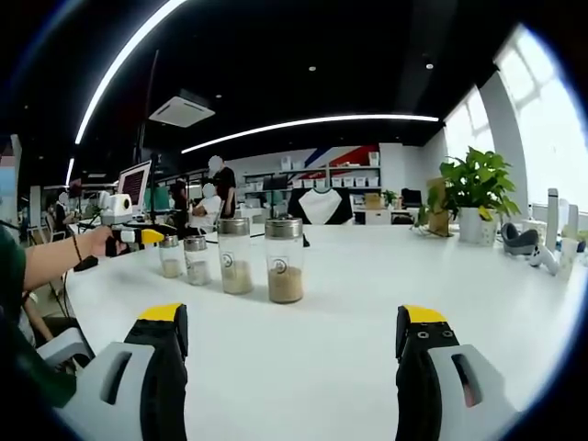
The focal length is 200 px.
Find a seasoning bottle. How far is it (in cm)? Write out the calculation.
Pixel: (285, 241)
Opposite edges: (266, 260), (302, 260)
Apparent span = 302 - 266 = 36 px
Real span: about 5.0 cm
Depth = focal length * real span / apparent span = 200 * 5.0 / 36 = 27.8 cm
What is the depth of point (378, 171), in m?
4.41
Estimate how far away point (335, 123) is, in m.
4.05
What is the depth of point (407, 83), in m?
2.01
